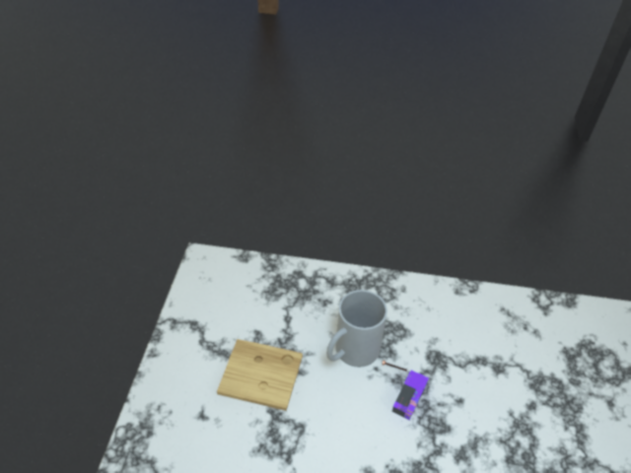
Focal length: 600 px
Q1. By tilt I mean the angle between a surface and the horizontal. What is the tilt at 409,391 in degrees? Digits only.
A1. 0

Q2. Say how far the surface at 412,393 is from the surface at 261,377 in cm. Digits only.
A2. 24.5

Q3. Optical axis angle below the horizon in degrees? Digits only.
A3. 48

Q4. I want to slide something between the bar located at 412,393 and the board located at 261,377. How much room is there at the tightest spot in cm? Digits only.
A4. 16.3

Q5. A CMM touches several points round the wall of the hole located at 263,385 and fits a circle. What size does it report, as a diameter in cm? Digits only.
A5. 1.6

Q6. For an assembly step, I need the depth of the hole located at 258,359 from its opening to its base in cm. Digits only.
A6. 0.7

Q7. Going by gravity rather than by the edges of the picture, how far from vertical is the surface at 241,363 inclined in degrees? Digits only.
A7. 90

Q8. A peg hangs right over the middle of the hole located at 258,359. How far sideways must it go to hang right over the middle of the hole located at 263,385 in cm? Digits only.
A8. 5.0

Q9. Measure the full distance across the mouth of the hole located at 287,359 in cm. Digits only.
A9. 2.0

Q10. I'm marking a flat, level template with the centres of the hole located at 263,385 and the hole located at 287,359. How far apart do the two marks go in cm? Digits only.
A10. 6.2

